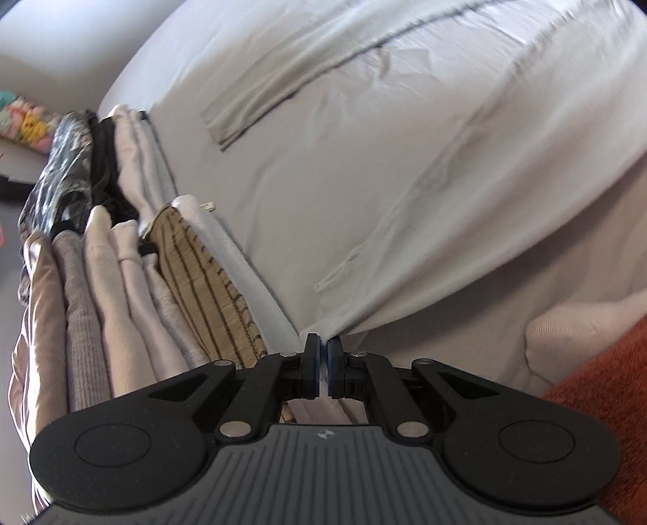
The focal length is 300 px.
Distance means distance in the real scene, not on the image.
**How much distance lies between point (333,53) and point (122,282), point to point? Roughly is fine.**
32 centimeters

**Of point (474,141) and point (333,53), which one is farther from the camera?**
point (333,53)

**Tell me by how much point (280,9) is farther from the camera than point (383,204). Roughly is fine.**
13 centimeters

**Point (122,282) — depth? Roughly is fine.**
18 centimeters

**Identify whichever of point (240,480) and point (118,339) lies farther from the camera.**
point (118,339)

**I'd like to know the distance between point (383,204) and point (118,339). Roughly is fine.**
21 centimeters

